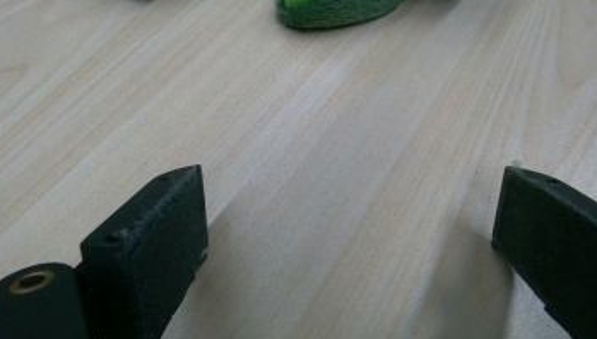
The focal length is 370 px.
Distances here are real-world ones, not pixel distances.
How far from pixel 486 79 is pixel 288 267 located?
0.09 m

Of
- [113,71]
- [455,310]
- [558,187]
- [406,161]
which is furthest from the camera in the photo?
[113,71]

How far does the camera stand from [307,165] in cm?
11.5

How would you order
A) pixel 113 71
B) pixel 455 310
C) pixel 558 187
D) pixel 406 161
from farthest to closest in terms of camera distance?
pixel 113 71
pixel 406 161
pixel 455 310
pixel 558 187

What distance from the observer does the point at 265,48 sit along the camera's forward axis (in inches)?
5.44

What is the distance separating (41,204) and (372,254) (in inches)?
3.83

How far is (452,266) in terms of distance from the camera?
3.88 inches

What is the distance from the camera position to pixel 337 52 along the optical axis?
13.6 centimetres

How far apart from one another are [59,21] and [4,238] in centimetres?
8.8

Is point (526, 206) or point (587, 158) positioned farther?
point (587, 158)

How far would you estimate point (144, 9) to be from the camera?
0.494ft

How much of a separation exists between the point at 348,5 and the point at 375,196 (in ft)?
0.24

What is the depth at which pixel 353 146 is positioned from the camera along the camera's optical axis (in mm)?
117

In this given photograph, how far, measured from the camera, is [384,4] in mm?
139

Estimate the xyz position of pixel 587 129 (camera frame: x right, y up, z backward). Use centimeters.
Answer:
(9.5, 1.3, -11.6)

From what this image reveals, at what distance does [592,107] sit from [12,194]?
188 mm

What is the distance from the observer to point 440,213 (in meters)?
0.11

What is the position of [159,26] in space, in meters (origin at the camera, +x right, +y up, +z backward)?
(-0.053, 0.055, -0.146)

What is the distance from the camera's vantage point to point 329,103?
0.411 ft

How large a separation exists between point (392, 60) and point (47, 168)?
119mm

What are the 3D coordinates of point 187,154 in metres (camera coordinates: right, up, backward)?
(-0.035, 0.005, -0.118)

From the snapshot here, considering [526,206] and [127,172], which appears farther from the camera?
[127,172]
